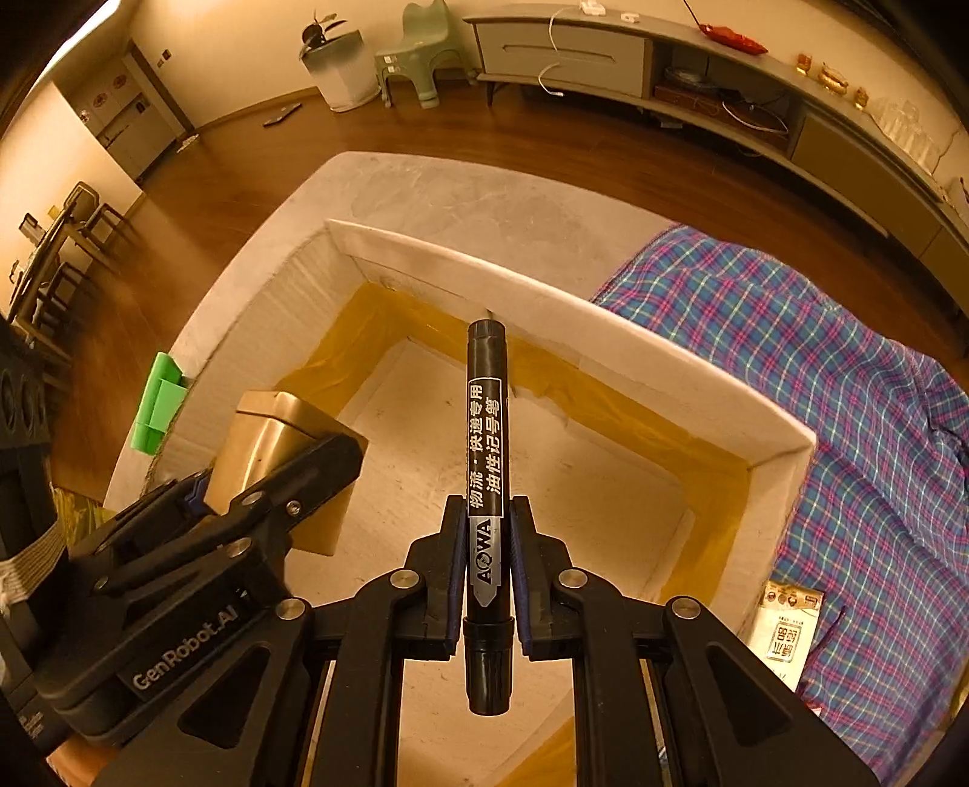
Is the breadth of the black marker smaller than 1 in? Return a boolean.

True

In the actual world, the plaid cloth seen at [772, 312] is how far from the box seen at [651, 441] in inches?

About 6.3 in.

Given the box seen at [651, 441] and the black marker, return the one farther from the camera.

The box.

